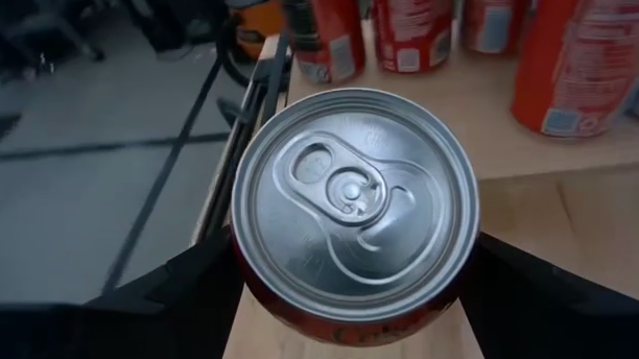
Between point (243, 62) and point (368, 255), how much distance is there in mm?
2261

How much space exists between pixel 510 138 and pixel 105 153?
2327 millimetres

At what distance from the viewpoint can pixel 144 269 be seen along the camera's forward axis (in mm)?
1468

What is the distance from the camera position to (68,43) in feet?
9.836

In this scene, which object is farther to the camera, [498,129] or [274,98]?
[274,98]

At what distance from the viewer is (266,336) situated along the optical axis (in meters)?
0.339

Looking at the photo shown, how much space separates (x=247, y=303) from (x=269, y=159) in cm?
32.1

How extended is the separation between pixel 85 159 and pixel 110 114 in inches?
16.11

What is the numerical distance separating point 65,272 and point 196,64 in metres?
1.591

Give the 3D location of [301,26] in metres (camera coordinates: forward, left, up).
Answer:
(0.270, 0.015, 0.122)

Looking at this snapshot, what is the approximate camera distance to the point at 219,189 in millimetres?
454

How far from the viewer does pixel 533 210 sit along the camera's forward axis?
34.7 centimetres

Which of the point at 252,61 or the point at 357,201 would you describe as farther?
the point at 252,61

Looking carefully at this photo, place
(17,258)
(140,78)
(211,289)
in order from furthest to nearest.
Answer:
(140,78) → (17,258) → (211,289)

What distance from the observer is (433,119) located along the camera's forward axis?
8.6 cm

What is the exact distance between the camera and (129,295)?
61 millimetres

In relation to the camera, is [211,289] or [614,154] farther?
[614,154]

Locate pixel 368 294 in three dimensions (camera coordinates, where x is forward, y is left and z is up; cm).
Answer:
(7.5, -1.1, -2.5)

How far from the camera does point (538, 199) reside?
13.85 inches

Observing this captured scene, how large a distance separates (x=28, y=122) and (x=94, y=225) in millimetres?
1520

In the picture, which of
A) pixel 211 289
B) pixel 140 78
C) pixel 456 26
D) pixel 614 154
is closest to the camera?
pixel 211 289

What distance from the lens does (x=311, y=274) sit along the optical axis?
0.076 m

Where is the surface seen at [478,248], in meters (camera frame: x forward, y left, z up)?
(0.086, -0.040, -0.018)
